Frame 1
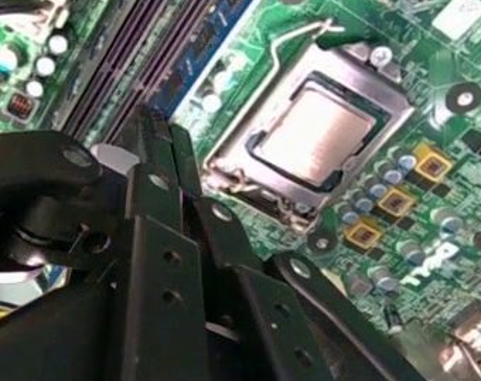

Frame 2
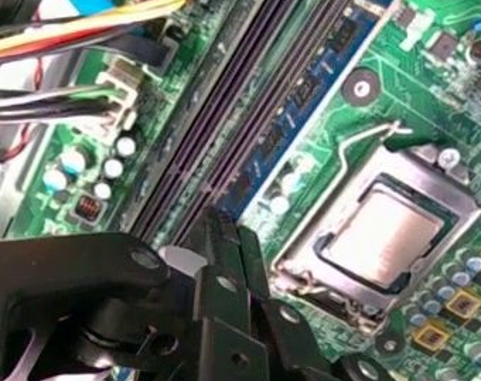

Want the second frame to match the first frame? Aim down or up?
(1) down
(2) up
1
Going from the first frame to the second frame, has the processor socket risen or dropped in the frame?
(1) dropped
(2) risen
1
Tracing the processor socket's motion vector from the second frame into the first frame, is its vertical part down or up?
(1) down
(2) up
2
